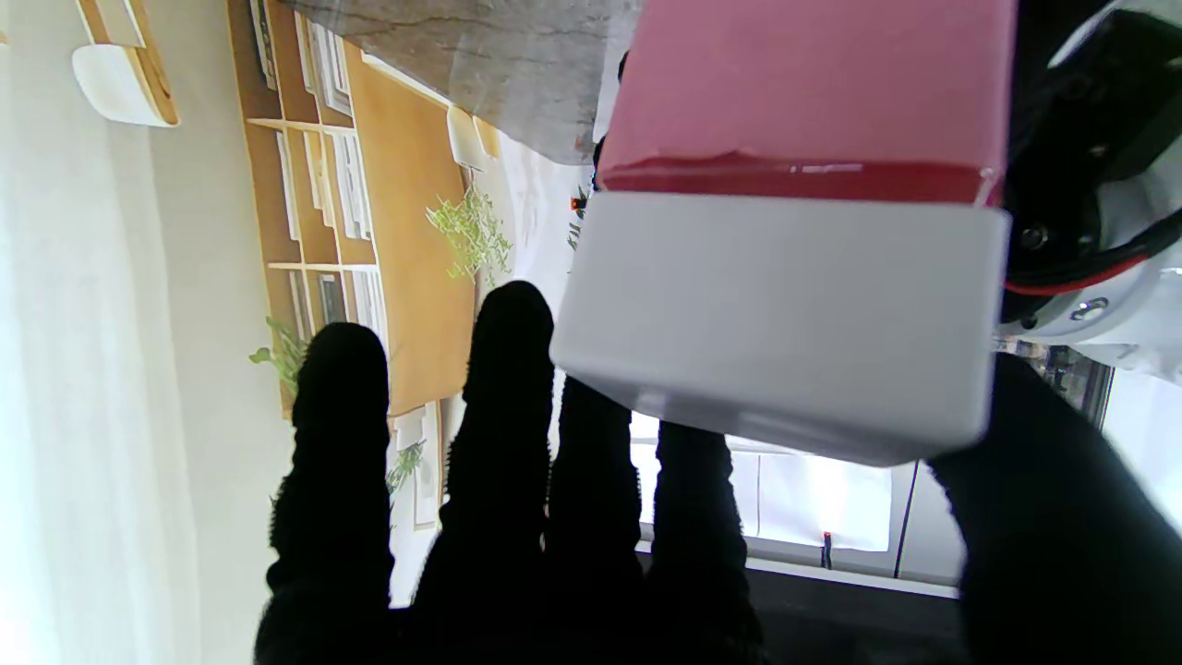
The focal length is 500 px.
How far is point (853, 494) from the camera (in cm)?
166.7
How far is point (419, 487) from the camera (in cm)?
52.6
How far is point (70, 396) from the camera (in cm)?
26.5
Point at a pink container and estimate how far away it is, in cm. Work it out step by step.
Pixel: (813, 84)
Edge pixels: (619, 92), (1006, 102)
Span in the image = √((1006 − 619)² + (102 − 92)²) = 387 px
Actual span ≈ 5.7 cm
Distance from the camera = focal length × actual span / span in the image = 500 × 5.7 / 387 = 7.4 cm
